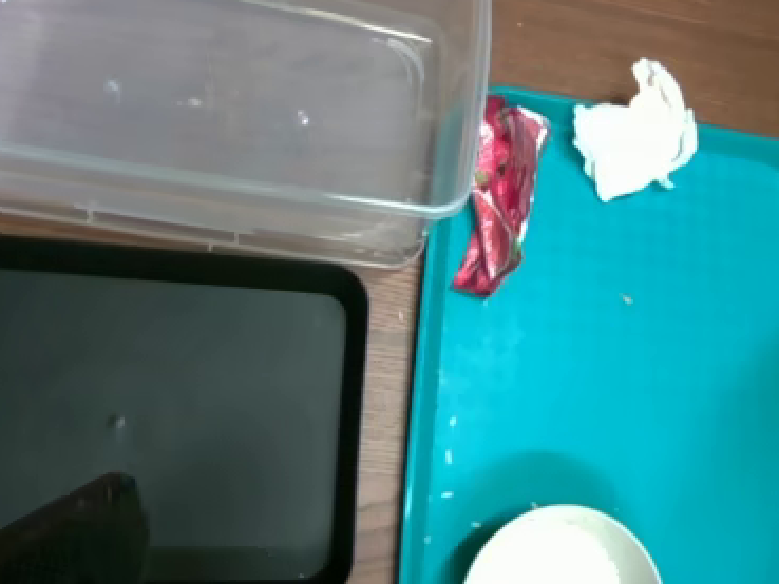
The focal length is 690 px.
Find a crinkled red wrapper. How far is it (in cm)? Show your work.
Pixel: (514, 131)
Edge pixels: (484, 297), (519, 108)
Size in pixels = √((519 - 484)² + (297 - 108)²) = 192 px
Physical size ≈ 13.0 cm
Depth = focal length × physical size / size in pixels = 690 × 13.0 / 192 = 46.7 cm
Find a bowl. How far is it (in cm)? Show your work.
Pixel: (566, 570)
Edge pixels: (467, 576), (659, 576)
Size in pixels = 659 - 467 = 192 px
Physical size ≈ 11.0 cm
Depth = focal length × physical size / size in pixels = 690 × 11.0 / 192 = 39.5 cm
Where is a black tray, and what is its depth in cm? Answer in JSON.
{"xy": [26, 363], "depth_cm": 37.9}
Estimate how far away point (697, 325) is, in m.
0.48
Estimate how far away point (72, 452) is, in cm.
37.2
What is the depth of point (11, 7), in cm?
42.9
